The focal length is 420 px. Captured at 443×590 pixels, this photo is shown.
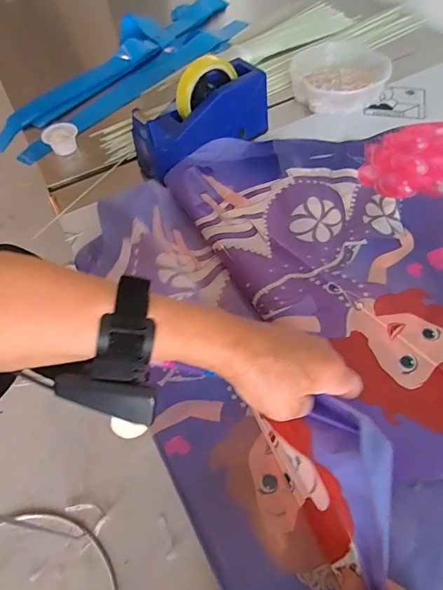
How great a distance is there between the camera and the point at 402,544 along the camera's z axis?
33.1 centimetres

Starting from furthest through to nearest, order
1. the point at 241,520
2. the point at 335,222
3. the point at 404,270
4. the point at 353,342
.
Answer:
the point at 335,222 > the point at 404,270 > the point at 353,342 > the point at 241,520

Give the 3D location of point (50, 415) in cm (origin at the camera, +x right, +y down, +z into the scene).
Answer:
(-35.0, 24.8, 85.7)

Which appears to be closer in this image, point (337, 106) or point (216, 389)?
point (216, 389)

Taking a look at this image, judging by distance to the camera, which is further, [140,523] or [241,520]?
[140,523]

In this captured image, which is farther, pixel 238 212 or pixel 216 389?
pixel 238 212

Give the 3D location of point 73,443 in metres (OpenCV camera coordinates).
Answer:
(-0.299, 0.300, 0.842)

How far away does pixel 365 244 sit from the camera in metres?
0.51

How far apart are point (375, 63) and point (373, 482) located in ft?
2.24

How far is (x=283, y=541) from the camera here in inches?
13.67

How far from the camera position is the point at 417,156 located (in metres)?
0.61

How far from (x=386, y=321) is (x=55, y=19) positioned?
1159 millimetres

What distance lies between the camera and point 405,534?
1.101 feet

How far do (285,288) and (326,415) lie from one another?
6.94 inches

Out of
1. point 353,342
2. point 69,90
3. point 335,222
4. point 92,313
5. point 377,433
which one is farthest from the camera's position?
point 69,90

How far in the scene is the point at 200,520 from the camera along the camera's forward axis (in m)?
0.38

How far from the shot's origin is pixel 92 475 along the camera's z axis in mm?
815

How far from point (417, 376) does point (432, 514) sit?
118 mm

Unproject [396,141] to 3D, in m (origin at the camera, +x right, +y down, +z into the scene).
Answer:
(0.264, -0.232, 0.630)

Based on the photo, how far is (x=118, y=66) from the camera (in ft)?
2.51

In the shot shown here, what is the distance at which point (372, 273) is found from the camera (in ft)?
1.57

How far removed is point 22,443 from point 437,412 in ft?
2.51

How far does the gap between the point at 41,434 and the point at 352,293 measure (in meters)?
0.69
